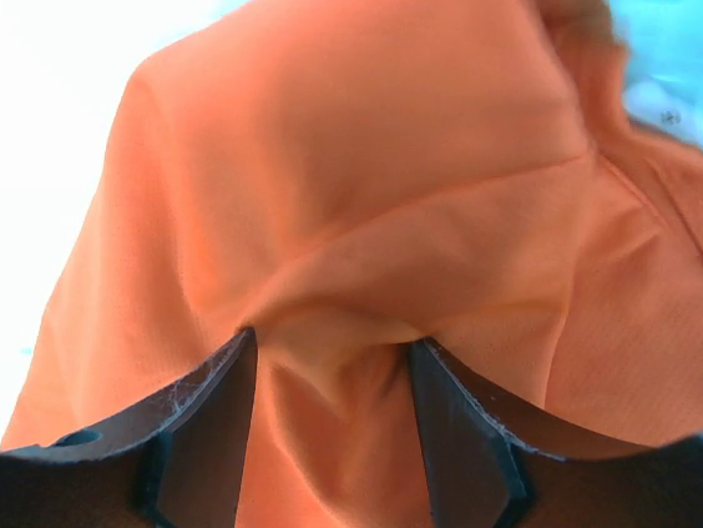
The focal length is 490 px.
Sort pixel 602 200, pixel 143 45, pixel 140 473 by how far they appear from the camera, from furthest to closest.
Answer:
pixel 143 45 > pixel 602 200 > pixel 140 473

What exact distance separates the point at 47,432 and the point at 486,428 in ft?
0.566

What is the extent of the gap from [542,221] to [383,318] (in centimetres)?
5.0

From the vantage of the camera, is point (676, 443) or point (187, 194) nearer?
point (676, 443)

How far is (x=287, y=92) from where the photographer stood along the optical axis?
132 mm

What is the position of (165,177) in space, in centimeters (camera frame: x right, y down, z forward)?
(-5.7, -2.6, 14.7)

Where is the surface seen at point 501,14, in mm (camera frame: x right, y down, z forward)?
(38, -62, 124)

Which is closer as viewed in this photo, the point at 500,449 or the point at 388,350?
the point at 500,449

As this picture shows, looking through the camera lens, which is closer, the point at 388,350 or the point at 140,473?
the point at 140,473

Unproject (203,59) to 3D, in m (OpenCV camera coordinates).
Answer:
(-0.042, -0.058, 0.138)

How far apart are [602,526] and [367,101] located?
110 millimetres

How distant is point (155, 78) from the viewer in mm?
142

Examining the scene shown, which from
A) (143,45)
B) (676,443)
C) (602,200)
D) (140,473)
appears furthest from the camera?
(143,45)

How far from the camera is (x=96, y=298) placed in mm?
157

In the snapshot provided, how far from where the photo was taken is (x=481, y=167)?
0.428 ft

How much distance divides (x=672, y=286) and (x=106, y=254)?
0.540 ft

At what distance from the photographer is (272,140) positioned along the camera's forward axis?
0.442ft

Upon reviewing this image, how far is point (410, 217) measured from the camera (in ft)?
0.434

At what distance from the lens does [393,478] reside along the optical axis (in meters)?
0.141

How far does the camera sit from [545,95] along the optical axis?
0.408ft

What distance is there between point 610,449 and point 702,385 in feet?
0.298

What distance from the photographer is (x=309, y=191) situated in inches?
5.38
